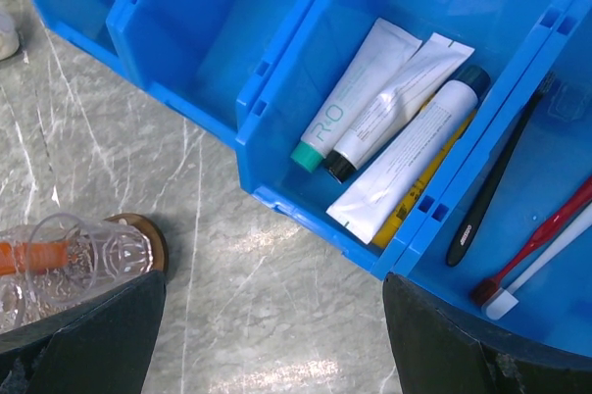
Question: Fingertips to the dark-handled toothbrush at (467, 232): how far? Give it in m. Leave out the unit.
Answer: 0.252

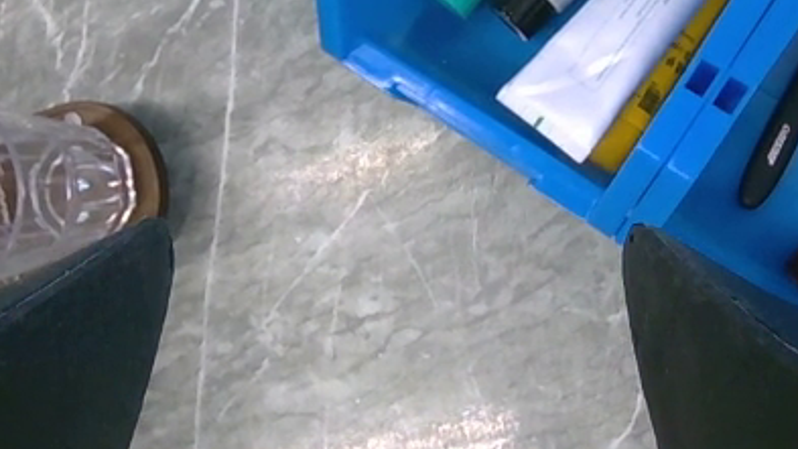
Question: Fingertips to the dark-handled toothbrush at (782, 135): how far? Give it in m. Leave out the unit.
Answer: 0.256

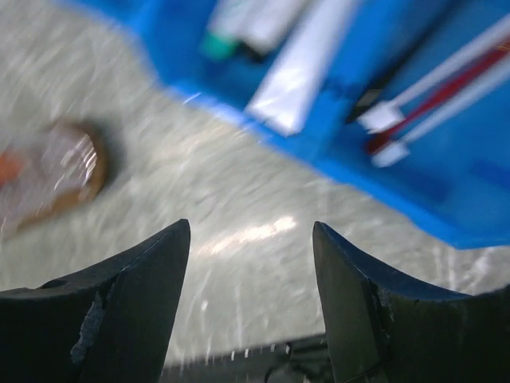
Question: Fingertips to the blue bin at (450, 187): how far? Give it in m. Leave out the unit.
Answer: 0.238

